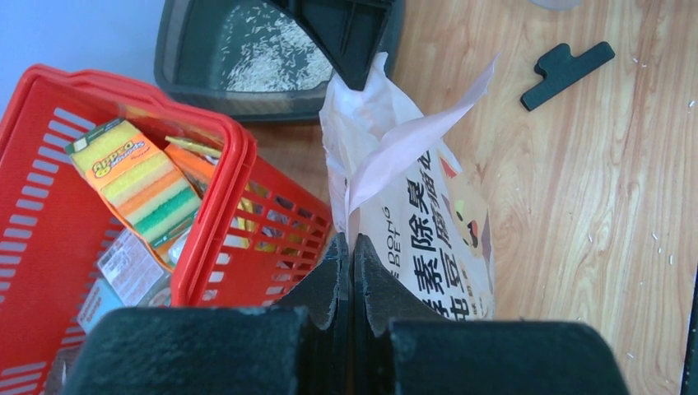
Prompt: Estimate how far point (440, 32) lies from point (420, 169) in the physical scene. (in inches)
Response: Roughly 12.3 in.

Prompt: How far away from the viewer does point (497, 155) sit (inches)?
Response: Roughly 16.1 in.

Prompt: Give me the range from the camera to point (440, 32). (in inches)
Response: Roughly 18.3 in.

Prompt: Is point (197, 223) farther from the camera than point (14, 197)? Yes or no?
Response: No.

Prompt: Find which of point (420, 169) and point (545, 118) lies farther from the camera.
Response: Point (545, 118).

Prompt: For this image, determine the depth of point (478, 183). (in inches)
Response: Roughly 16.1 in.

